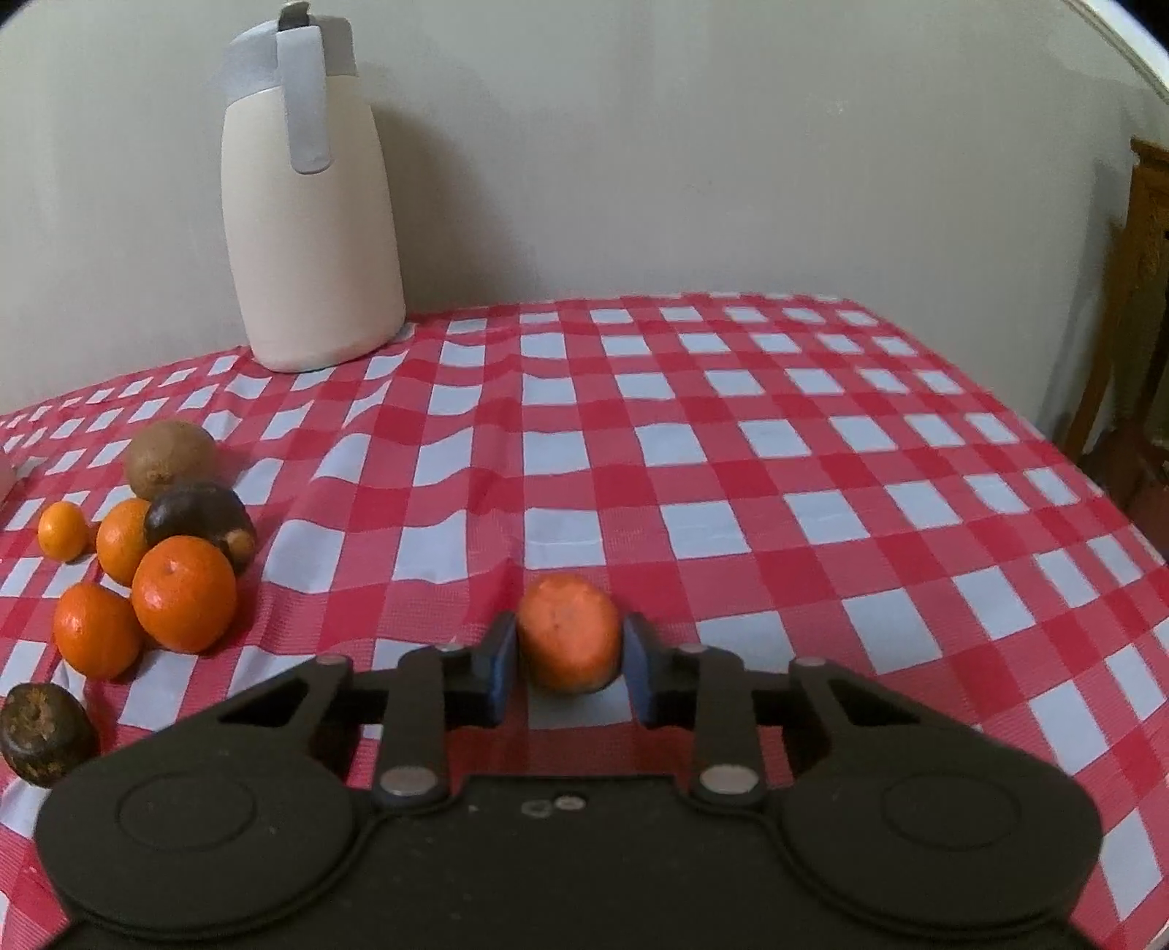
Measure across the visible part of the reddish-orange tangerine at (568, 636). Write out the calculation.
Physical size ≈ 3.1 cm
Edges: (566, 694), (572, 575)
Apparent size = sqrt((572 - 566)^2 + (694 - 575)^2) = 119 px
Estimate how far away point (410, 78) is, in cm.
33.5
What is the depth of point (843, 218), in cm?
43.8
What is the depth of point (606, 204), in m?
0.422
